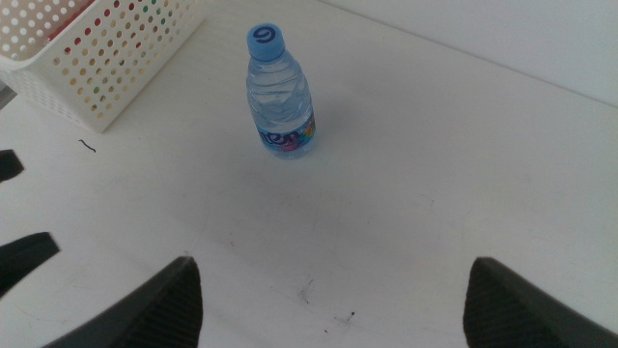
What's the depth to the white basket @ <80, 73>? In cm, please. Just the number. 47.2
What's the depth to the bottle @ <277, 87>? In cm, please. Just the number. 41.7
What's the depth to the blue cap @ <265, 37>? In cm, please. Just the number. 38.2
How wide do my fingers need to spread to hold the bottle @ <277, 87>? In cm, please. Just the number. 6.1
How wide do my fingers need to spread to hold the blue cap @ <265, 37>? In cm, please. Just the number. 3.1
